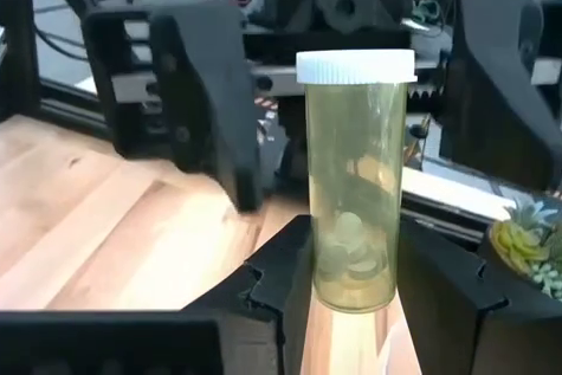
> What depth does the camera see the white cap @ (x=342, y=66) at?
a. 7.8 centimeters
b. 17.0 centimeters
a. 7.8 centimeters
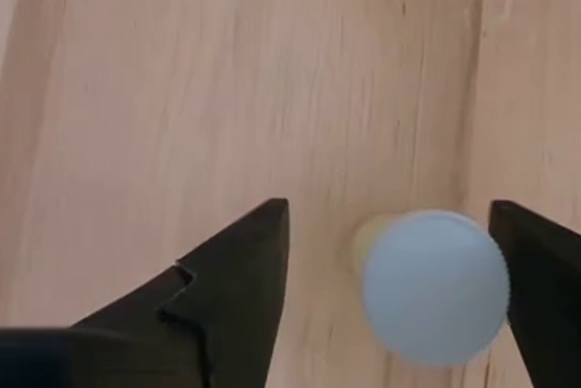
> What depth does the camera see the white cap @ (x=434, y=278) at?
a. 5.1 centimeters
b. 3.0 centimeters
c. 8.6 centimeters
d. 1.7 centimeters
c. 8.6 centimeters
